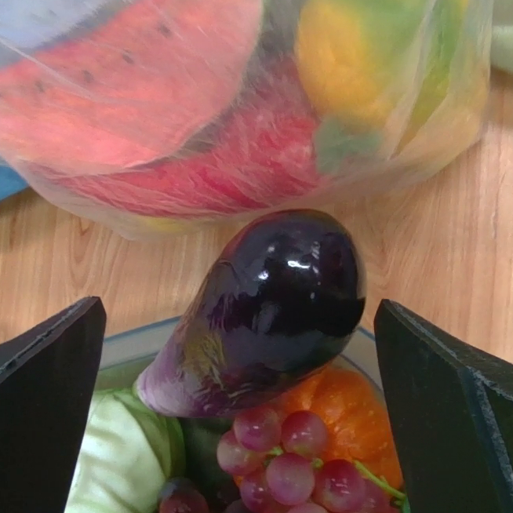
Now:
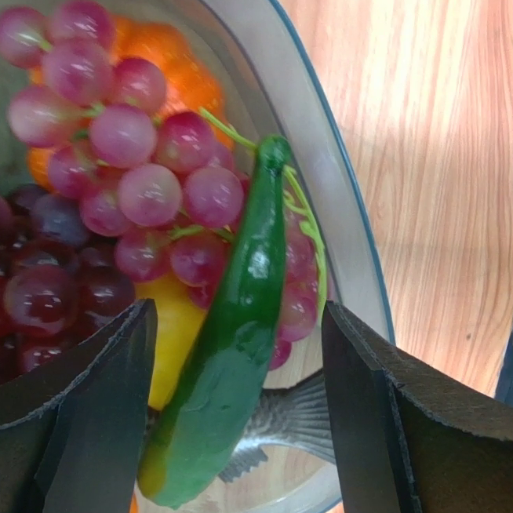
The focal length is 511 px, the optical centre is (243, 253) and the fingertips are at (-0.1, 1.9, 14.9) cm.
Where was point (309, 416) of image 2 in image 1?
out of view
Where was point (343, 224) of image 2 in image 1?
out of view
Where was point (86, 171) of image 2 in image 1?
[267, 493]
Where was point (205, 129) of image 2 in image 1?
[355, 478]
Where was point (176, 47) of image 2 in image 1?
[358, 397]
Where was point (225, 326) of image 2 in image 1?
out of view
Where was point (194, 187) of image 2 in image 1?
out of view
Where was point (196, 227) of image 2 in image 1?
out of view
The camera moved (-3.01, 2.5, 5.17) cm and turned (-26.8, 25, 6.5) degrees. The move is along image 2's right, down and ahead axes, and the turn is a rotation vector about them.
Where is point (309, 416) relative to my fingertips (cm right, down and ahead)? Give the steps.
Same point in image 1: out of view, so can't triangulate
Estimated depth: about 21.3 cm
Right of the camera = (x - centre x) * depth / focal length = (309 - 243) * 21.3 / 511 = 2.8 cm
Down from the camera = (y - centre y) * depth / focal length = (416 - 253) * 21.3 / 511 = 6.8 cm
From the fingertips = (right, down, depth) - fingertips = (2.8, 6.8, 21.3) - (-0.1, 1.9, 14.9) = (2.9, 4.9, 6.4) cm
Between the fingers? no
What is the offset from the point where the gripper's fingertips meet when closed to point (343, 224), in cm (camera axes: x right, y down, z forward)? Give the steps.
Same point in image 1: out of view, so can't triangulate
Estimated depth: about 16.5 cm
Right of the camera = (x - centre x) * depth / focal length = (343 - 243) * 16.5 / 511 = 3.2 cm
Down from the camera = (y - centre y) * depth / focal length = (224 - 253) * 16.5 / 511 = -0.9 cm
From the fingertips = (right, down, depth) - fingertips = (3.2, -0.9, 16.5) - (-0.1, 1.9, 14.9) = (3.3, -2.8, 1.6) cm
Between the fingers? no
